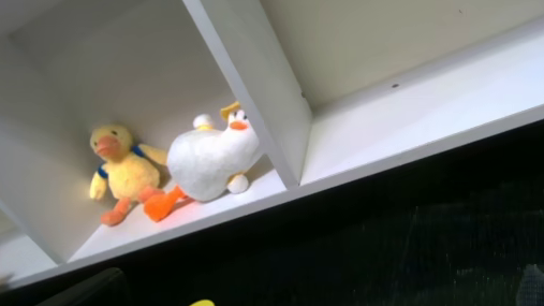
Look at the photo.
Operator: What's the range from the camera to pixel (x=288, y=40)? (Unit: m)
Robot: 0.453
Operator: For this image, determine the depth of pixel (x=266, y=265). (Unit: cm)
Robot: 38.7
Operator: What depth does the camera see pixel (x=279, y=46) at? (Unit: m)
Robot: 0.443
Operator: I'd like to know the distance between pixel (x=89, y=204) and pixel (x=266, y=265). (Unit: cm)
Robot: 27.1
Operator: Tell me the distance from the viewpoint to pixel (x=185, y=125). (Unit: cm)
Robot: 50.3
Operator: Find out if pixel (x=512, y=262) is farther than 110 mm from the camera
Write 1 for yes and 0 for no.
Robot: 1
